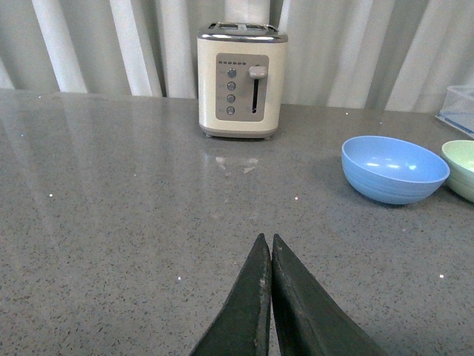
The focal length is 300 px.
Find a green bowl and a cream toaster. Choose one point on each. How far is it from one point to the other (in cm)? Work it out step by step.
Green bowl: at (456, 152), depth: about 45.4 cm
Cream toaster: at (241, 55), depth: about 46.6 cm
Offset in the image plane: about 36.7 cm
Depth offset = 46.6 - 45.4 = 1.2 cm
Straight-line distance = sqrt(offset in the image plane^2 + depth offset^2) = sqrt(36.7^2 + 1.2^2) = 36.7 cm
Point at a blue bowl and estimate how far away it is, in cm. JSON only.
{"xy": [392, 170], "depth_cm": 44.2}
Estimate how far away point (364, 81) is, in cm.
72.2
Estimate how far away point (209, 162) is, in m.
0.482
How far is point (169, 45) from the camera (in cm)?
69.2
